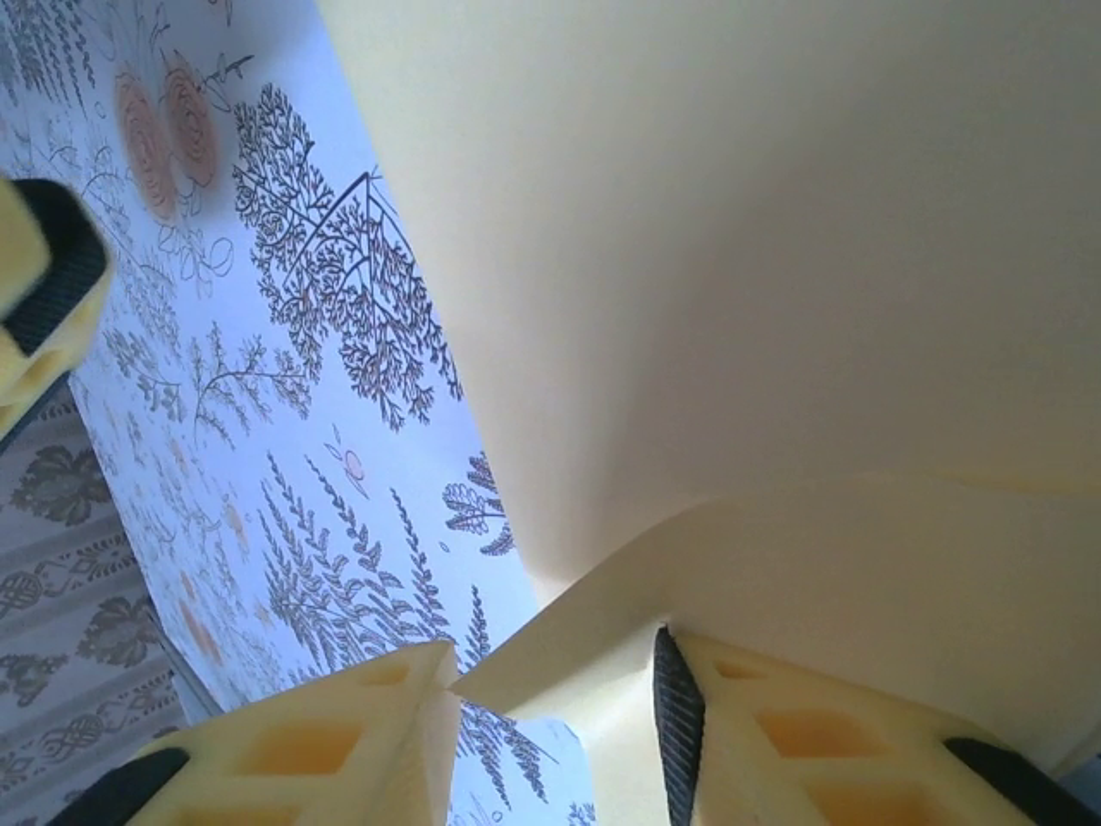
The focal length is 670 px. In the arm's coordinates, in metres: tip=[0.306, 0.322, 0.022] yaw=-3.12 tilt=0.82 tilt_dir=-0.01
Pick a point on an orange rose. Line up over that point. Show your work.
Orange rose: at (143, 136)
Spot straight below the gripper: (564, 668)
Gap right in the image ≈ -0.174 m
Gap up in the image ≈ 0.068 m
Image right, in the arm's axes = (cos(yaw), sin(yaw)) = (cos(-3.12), sin(-3.12)) = (-1.000, -0.022)
Image up, in the arm's axes = (-sin(yaw), cos(yaw)) = (0.022, -1.000)
Move = gap right × image right + gap up × image up = -0.174 × (-1.000, -0.022) + 0.068 × (0.022, -1.000) = (0.175, -0.064) m
Target = tip + move = (0.306, 0.322) + (0.175, -0.064) = (0.481, 0.258) m
Length of the move = √(0.175² + (-0.064)²) = 0.186 m
Lined up to begin with (within 0.02 m)? 0.186 ≥ 0.02, so no
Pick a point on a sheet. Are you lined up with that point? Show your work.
Sheet: at (269, 388)
Spot straight below the gripper: (564, 668)
Gap right in the image ≈ -0.121 m
Gap up in the image ≈ 0.006 m
Image right, in the arm's axes = (cos(yaw), sin(yaw)) = (cos(-3.12), sin(-3.12)) = (-1.000, -0.022)
Image up, in the arm's axes = (-sin(yaw), cos(yaw)) = (0.022, -1.000)
Move = gap right × image right + gap up × image up = -0.121 × (-1.000, -0.022) + 0.006 × (0.022, -1.000) = (0.121, -0.003) m
Target = tip + move = (0.306, 0.322) + (0.121, -0.003) = (0.427, 0.319) m
Length of the move = √(0.121² + (-0.003)²) = 0.121 m
Lined up (within 0.02 m)? 0.121 ≥ 0.02, so no
